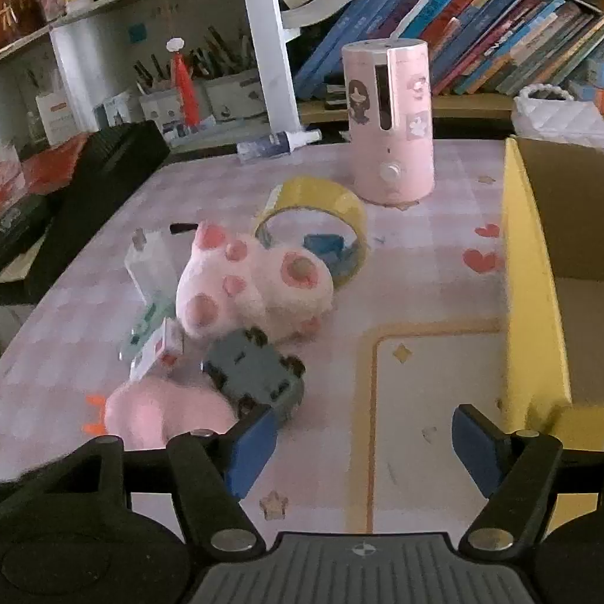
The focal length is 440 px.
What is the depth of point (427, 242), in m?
0.39
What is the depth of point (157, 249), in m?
0.35
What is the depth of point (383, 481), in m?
0.23
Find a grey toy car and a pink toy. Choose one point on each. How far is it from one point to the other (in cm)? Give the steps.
Grey toy car: pixel (248, 370), depth: about 24.1 cm
Pink toy: pixel (235, 283), depth: about 26.8 cm
Offset across the image: about 5.3 cm
Depth offset = 26.8 - 24.1 = 2.7 cm
Total distance = sqrt(offset across the image^2 + depth offset^2) = sqrt(5.3^2 + 2.7^2) = 5.9 cm
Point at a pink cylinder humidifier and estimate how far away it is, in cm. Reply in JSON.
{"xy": [384, 71], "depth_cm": 34.7}
